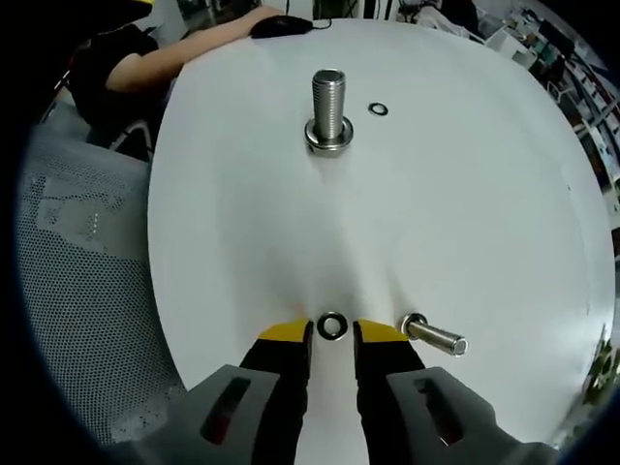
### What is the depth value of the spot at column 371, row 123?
16.3 cm

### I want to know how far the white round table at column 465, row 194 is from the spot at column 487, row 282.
7.8 cm

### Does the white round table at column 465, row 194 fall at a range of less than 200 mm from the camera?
Yes

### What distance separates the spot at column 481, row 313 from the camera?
12.0 cm

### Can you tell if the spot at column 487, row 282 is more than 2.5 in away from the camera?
Yes

